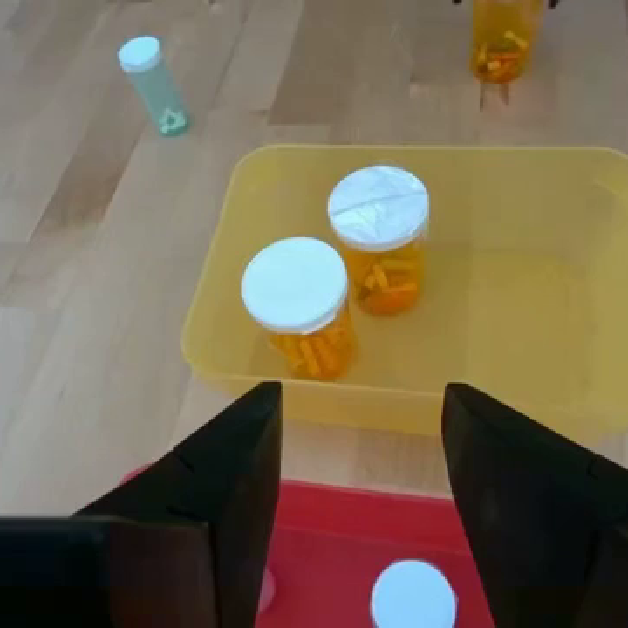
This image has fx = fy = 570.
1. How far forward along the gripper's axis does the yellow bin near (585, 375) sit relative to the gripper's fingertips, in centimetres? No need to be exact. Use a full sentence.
Measured along the approach axis, the fingertips are short of the yellow bin near (585, 375) by 15 cm.
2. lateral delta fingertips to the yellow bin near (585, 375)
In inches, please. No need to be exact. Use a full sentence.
Centering the tool tip on the yellow bin near (585, 375) calls for a sideways translation of 5 in right.
